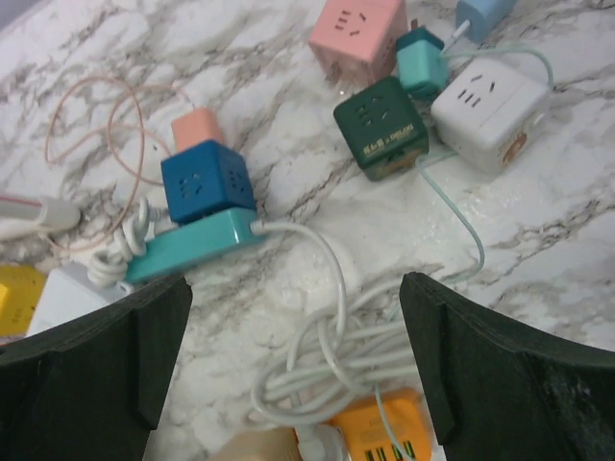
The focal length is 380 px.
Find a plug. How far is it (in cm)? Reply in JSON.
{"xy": [381, 125], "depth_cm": 28.2}
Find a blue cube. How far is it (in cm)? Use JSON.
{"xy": [206, 180], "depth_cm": 32.3}
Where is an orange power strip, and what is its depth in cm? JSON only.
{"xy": [359, 423], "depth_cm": 29.2}
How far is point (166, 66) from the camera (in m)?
0.425
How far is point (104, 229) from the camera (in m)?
0.432
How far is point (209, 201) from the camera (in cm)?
31.9
